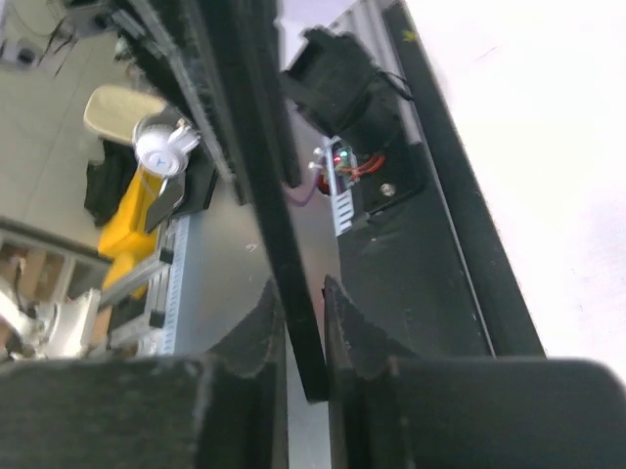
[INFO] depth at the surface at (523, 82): 14 inches
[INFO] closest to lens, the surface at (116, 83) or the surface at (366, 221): the surface at (366, 221)
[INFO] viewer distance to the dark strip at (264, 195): 3 inches
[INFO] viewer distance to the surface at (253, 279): 21 inches
